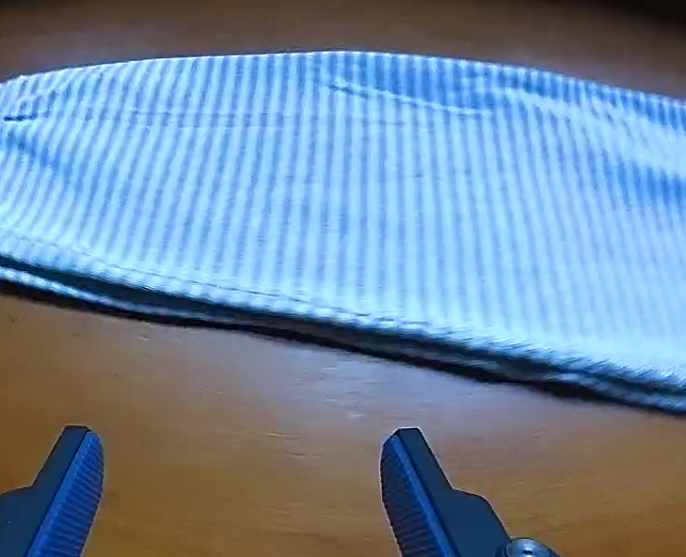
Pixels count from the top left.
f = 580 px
> The point at column 210, row 304 is how far from the blue-and-white striped garment at column 420, row 204?
A) 8cm
B) 4cm
A
> distance from camera to the blue-and-white striped garment at column 420, row 204?
A) 46cm
B) 21cm
B
> Tell me the distance from the camera to the point at column 66, row 58.
A) 29cm
B) 62cm
A
> From the camera's point of view, is the point at column 391, row 174 more than 10cm away?
A) Yes
B) No
A
> which of the point at column 161, row 158 and the point at column 664, row 401 does the camera see from farther away
A) the point at column 161, row 158
B) the point at column 664, row 401
A
> Is it more than 7cm from the camera to the point at column 632, row 474?
A) Yes
B) No
A
> How far from the camera would you say the point at column 604, row 474 is?
A) 16cm
B) 69cm
C) 34cm
A
